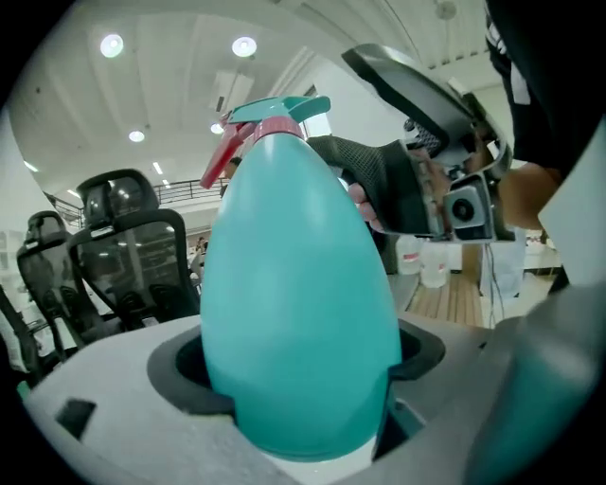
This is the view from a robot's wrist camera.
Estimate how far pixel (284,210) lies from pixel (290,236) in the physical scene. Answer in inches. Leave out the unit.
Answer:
0.5
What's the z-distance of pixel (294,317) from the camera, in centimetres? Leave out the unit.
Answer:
5.0
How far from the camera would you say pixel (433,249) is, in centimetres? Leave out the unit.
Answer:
114.9
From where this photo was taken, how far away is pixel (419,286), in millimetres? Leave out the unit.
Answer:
1276
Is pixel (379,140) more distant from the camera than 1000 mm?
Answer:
Yep
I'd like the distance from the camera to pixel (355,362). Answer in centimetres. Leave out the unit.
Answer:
4.8
